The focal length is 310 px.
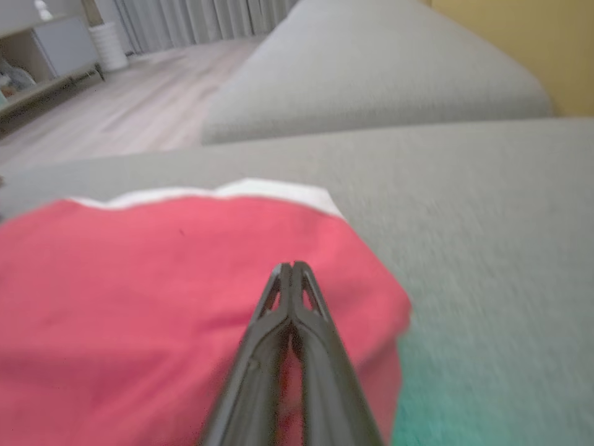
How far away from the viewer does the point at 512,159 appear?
0.23 meters

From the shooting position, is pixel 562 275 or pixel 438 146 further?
pixel 438 146

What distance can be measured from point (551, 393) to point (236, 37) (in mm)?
3735

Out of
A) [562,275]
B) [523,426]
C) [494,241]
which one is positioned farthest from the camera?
[494,241]

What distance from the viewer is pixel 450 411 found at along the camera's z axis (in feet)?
0.34

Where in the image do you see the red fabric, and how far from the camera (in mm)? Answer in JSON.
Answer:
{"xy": [140, 298], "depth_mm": 103}

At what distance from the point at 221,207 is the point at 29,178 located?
12.38 inches

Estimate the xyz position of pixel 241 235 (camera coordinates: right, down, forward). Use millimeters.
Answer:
(-24, 6, 130)

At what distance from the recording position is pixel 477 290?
0.453 feet

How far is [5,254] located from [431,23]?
867 millimetres

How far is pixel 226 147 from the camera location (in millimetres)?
314

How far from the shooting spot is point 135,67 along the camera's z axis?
2818mm

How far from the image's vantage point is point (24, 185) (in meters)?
0.31

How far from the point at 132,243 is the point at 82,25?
3108 mm

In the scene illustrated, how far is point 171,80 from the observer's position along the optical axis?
2218 millimetres

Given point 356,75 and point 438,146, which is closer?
point 438,146

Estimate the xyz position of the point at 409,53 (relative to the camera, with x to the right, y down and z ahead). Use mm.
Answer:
(190, -285, 538)

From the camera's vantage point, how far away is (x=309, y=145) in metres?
0.29
